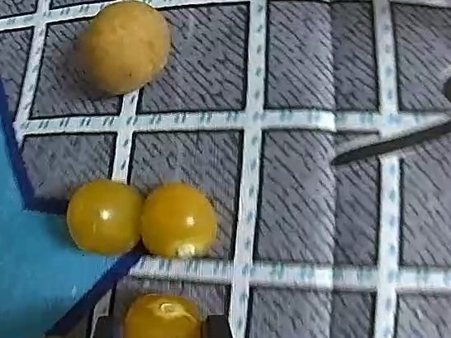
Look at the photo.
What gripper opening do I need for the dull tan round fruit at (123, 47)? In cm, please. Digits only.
2.8
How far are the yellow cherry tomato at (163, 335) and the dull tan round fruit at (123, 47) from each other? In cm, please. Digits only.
7.9
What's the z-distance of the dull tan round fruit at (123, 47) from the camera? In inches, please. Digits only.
5.5
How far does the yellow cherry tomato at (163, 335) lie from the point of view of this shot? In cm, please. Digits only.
11.4
